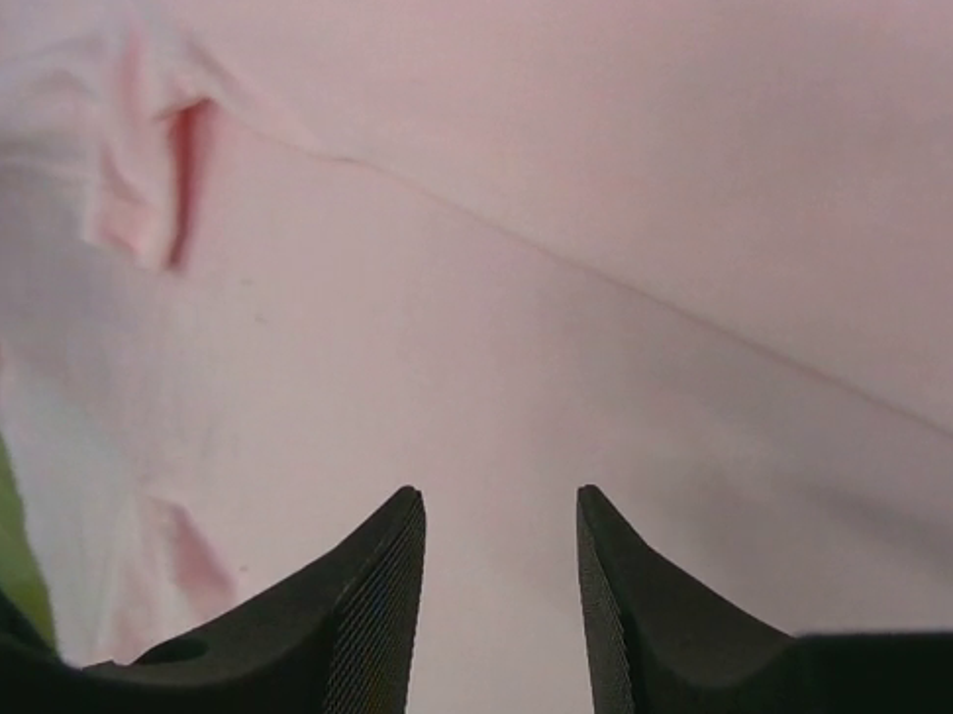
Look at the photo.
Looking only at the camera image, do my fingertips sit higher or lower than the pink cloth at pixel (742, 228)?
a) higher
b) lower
b)
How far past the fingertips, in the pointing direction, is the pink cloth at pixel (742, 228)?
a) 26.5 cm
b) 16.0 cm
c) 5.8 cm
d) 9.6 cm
c)
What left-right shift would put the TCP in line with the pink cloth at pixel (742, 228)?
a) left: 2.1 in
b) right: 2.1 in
b)
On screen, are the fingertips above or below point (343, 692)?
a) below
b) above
b)
